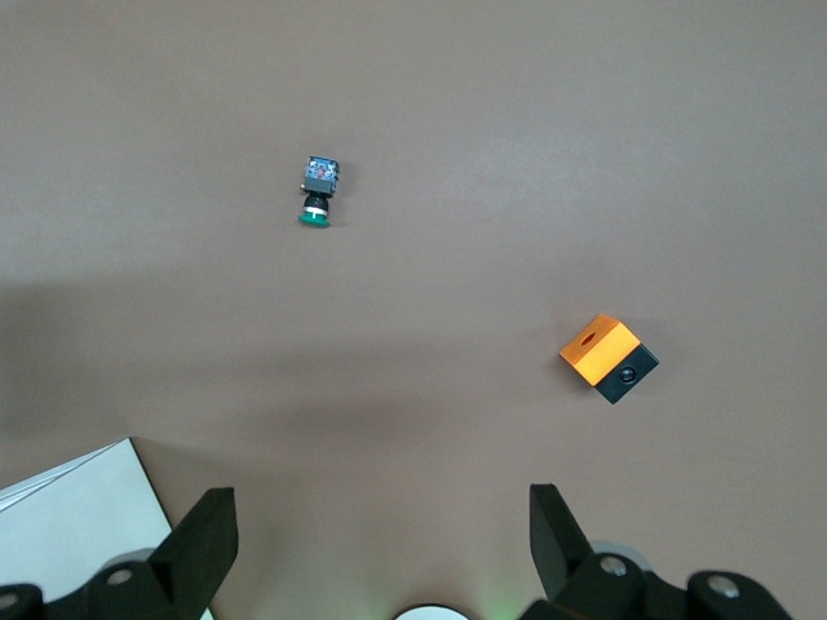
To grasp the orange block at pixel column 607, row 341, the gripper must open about 2.8 inches.
